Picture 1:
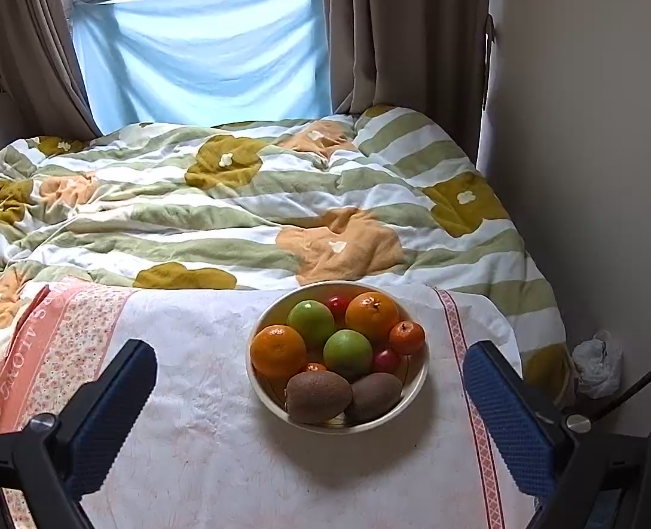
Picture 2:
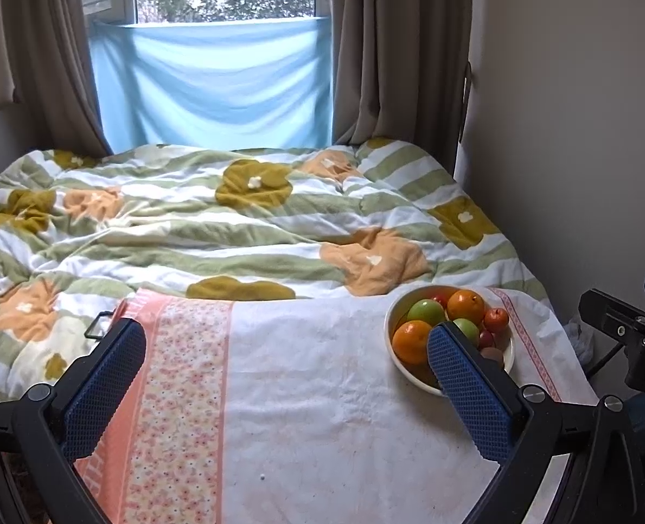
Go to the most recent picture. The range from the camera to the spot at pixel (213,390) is 37.6 centimeters.
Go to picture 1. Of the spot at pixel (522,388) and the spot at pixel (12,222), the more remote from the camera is the spot at pixel (12,222).
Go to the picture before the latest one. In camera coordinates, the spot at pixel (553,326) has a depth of 59.6 centimeters.
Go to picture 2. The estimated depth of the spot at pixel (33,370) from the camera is 49.3 centimeters.
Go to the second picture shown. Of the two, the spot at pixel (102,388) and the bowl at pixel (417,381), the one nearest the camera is the spot at pixel (102,388).
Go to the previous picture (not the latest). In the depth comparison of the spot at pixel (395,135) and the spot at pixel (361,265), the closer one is the spot at pixel (361,265).
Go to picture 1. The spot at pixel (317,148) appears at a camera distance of 110.9 centimeters.
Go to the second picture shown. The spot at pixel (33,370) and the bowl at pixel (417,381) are 74.8 centimeters apart.
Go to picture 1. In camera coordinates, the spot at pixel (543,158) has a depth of 92.8 centimeters.
